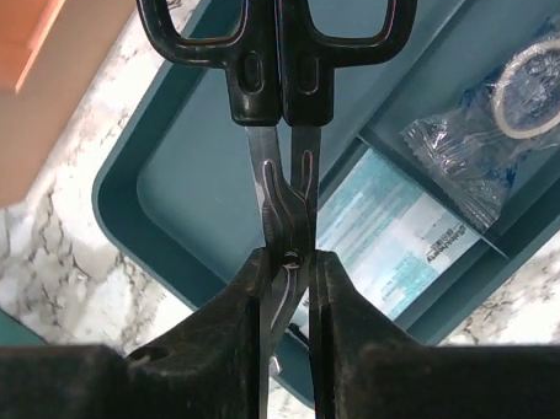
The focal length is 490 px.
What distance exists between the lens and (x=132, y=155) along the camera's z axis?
8.75 inches

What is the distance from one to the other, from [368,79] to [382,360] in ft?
0.58

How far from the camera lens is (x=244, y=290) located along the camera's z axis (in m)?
0.11

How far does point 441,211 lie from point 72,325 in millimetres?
213

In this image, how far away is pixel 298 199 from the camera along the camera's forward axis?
0.13 metres

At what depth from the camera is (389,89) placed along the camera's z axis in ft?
0.64

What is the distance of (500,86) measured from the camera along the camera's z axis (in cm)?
17.3

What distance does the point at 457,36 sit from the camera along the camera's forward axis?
7.18 inches

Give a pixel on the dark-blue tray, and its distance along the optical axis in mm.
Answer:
(166, 210), 243 mm

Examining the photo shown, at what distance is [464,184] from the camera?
18.0cm

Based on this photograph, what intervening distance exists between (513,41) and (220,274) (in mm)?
166

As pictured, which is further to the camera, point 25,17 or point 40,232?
point 40,232

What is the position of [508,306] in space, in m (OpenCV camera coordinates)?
(0.100, 0.042, 0.204)

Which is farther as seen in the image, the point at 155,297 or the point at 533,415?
the point at 155,297

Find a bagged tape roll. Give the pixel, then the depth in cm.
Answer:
(537, 87), 17.0 cm

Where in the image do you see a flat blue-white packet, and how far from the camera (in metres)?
(395, 229), 0.204 metres

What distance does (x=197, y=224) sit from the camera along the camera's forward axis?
0.24m

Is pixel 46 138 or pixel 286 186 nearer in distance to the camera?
pixel 286 186

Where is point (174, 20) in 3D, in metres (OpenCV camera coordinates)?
(-0.047, -0.085, 0.218)

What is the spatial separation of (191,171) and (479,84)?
13.3 centimetres
